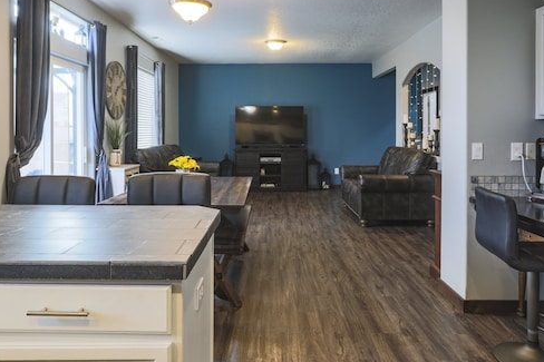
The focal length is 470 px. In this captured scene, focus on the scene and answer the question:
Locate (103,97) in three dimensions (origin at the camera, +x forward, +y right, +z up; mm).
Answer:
(5690, -2057, 1018)

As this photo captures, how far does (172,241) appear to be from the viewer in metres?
1.35

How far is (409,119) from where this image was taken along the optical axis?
9.31 meters

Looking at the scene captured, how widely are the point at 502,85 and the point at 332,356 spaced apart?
2.09 m

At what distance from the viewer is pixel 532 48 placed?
10.4 feet

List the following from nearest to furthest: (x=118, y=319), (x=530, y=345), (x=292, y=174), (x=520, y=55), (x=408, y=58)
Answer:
(x=118, y=319) < (x=530, y=345) < (x=520, y=55) < (x=408, y=58) < (x=292, y=174)

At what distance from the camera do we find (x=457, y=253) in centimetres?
341

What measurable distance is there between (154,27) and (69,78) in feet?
6.41

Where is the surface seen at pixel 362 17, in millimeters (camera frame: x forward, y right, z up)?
(6313, 1218, 2200)

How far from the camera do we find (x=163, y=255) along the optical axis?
1.18 m

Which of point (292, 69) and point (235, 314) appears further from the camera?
point (292, 69)

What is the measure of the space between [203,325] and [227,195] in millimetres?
2083

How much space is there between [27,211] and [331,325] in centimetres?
194

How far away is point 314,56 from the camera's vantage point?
9446mm

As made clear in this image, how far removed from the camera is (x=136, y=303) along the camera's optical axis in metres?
1.15

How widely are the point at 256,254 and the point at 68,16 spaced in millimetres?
3290

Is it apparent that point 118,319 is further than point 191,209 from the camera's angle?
No

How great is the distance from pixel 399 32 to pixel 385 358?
19.4ft

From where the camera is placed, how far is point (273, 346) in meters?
2.73

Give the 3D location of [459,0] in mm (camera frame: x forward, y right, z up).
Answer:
(3286, 1308, 1259)

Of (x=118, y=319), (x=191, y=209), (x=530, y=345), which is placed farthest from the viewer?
(x=530, y=345)

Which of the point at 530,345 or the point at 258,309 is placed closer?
the point at 530,345

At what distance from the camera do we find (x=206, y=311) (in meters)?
1.68
